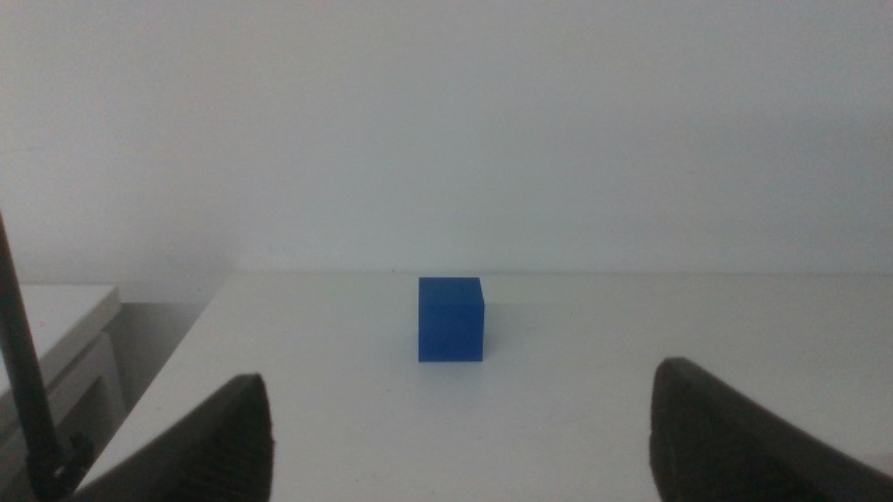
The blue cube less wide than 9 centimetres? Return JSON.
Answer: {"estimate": true}
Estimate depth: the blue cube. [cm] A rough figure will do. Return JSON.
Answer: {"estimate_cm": 48}
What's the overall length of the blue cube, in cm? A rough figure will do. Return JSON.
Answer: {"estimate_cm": 7}
